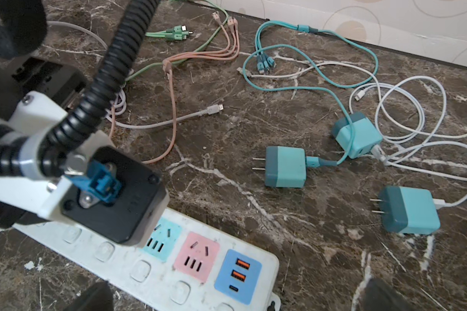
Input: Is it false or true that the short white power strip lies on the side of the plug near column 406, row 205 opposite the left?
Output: false
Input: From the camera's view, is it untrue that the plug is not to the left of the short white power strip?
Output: no
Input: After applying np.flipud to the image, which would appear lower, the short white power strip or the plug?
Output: the plug
